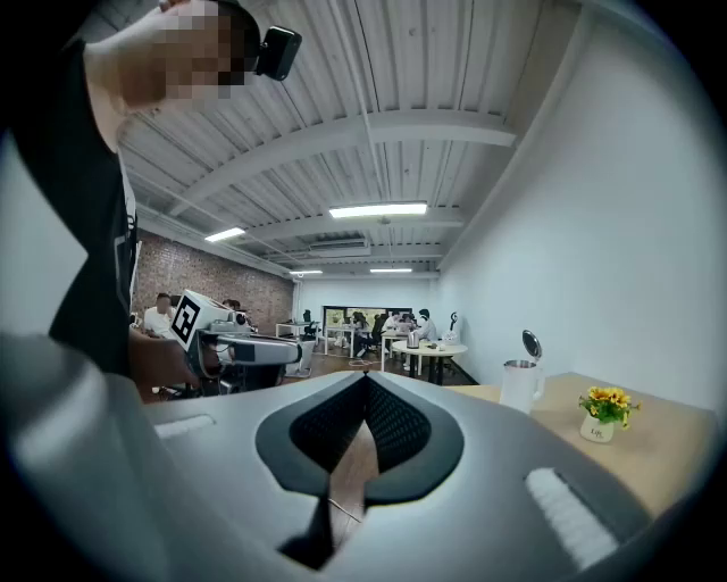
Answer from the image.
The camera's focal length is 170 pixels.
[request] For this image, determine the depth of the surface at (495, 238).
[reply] 173.3 cm from the camera.
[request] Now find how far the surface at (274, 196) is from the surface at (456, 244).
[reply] About 322.9 cm, straight-line.
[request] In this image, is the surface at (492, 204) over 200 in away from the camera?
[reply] No.
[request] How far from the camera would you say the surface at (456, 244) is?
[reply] 292.3 cm, roughly.
